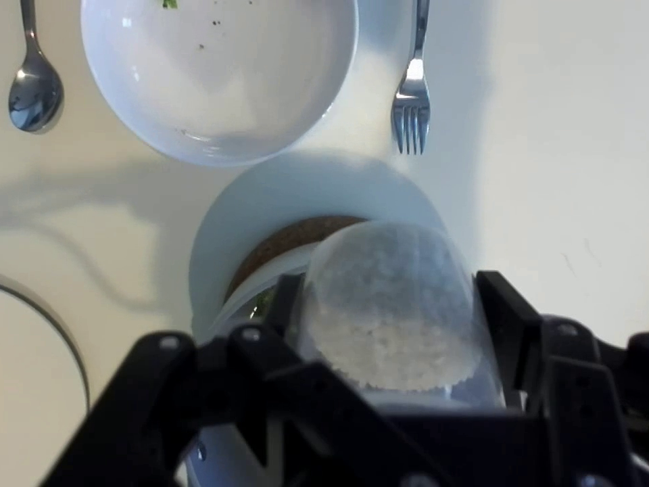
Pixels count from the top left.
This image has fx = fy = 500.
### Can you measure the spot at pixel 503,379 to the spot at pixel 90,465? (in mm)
109 mm.

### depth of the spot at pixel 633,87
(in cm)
39.0 cm.

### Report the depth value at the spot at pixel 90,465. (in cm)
7.8 cm.

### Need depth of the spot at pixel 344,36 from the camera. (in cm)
33.3 cm.

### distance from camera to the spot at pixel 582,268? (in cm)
40.8 cm.

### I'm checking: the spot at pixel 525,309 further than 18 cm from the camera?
No.

